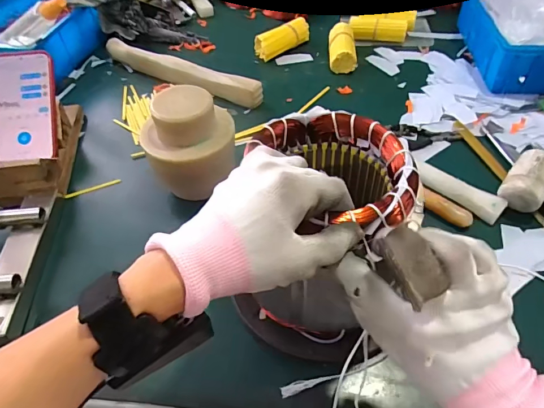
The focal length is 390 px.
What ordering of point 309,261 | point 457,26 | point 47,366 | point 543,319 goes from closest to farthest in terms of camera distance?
point 47,366, point 309,261, point 543,319, point 457,26

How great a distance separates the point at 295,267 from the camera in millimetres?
229

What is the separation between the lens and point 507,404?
22.5 centimetres

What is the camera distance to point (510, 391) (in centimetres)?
22.6

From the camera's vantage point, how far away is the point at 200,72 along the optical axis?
63.8 cm

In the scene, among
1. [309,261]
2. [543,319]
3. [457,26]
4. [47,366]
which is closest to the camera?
[47,366]

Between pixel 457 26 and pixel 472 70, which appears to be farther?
pixel 457 26

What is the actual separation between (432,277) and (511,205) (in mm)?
323

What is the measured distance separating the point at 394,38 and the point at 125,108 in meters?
0.52

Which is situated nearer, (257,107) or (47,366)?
(47,366)

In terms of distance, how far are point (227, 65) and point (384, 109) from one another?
1.025ft

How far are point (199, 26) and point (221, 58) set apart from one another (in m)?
0.15

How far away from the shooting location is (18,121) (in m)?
0.53

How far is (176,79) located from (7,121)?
10.24 inches

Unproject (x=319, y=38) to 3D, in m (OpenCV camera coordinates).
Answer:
(0.095, -0.335, 0.779)

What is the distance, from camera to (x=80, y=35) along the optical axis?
2.408 ft

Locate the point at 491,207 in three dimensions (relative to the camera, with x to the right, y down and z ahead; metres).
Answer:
(0.262, 0.004, 0.460)

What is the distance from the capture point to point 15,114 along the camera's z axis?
1.741 ft

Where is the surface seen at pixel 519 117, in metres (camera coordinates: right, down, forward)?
(0.366, -0.128, 0.571)

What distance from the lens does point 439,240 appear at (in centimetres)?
22.1

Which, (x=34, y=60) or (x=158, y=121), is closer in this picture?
(x=158, y=121)

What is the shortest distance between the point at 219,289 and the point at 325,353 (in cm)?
18.9

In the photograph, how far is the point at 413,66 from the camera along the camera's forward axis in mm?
697
